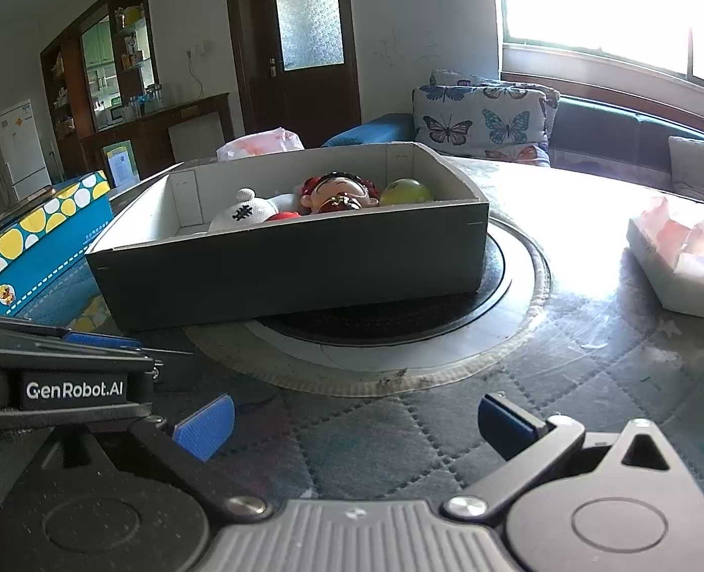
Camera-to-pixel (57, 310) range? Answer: The distance between the camera and pixel (57, 310) comes out to 302 millimeters.
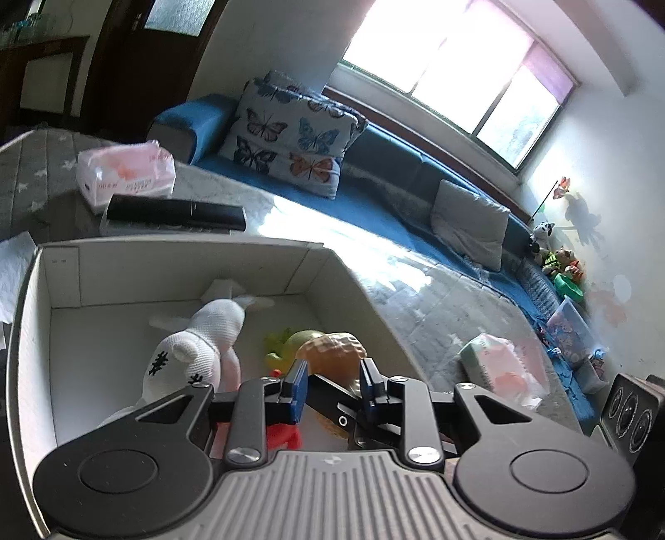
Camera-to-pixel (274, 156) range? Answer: The distance between the camera and pixel (274, 156) comes out to 1354 millimeters.
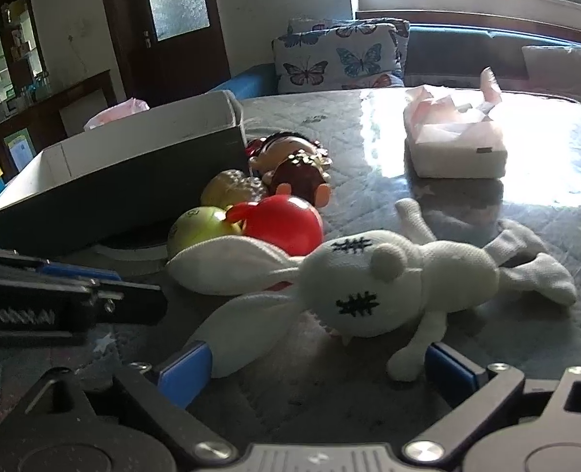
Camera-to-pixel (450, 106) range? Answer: The distance between the camera and pixel (450, 106) comes out to 274 millimeters.
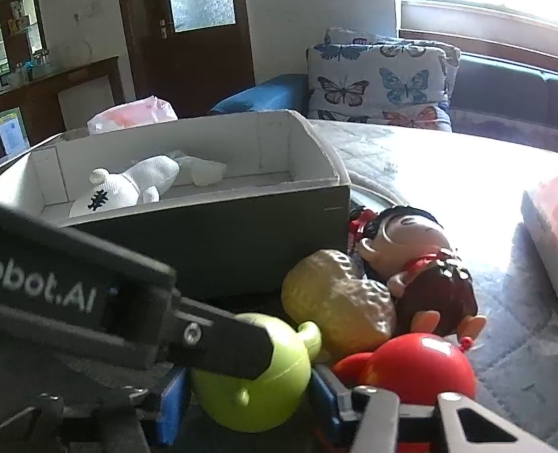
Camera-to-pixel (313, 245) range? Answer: The distance between the camera and pixel (313, 245) comes out to 230 millimeters.
